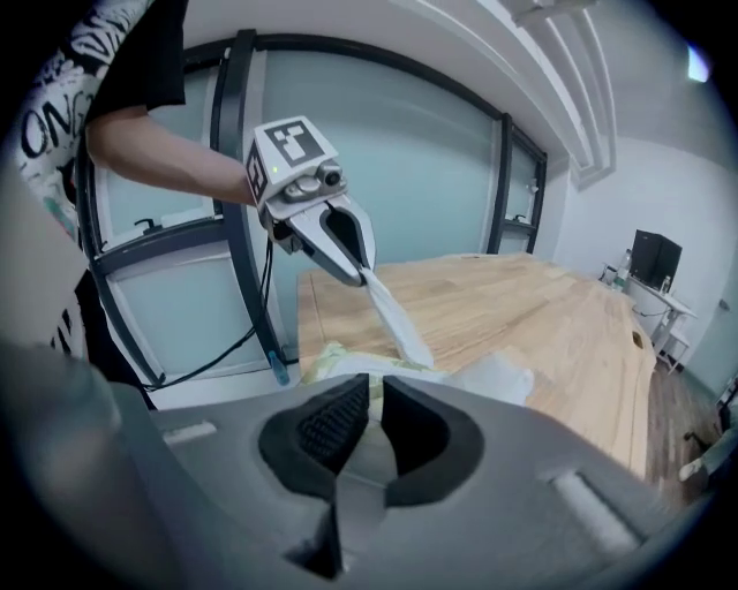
(1) How far away does the wipe @ x=394, y=315 sit from the point where this was shot in millimeters? A rough figure will do.
Solution: 184 millimeters
(2) Which would the camera see as farther away: point x=264, y=363 or point x=445, y=277?
Solution: point x=264, y=363
(3) how far between point x=469, y=224 and point x=219, y=254
Report lengths in millimeters. A rough figure will do.
Solution: 1587 millimeters
